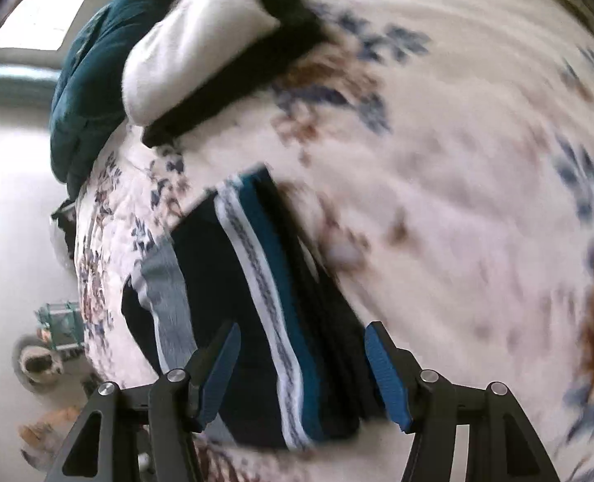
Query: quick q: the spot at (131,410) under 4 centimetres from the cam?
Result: No.
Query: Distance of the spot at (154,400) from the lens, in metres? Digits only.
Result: 0.055
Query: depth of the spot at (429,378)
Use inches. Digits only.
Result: 2.6
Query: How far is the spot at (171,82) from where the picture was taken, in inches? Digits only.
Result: 8.8
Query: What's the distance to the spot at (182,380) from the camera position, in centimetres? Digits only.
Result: 6.6
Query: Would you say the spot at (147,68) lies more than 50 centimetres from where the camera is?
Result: No.
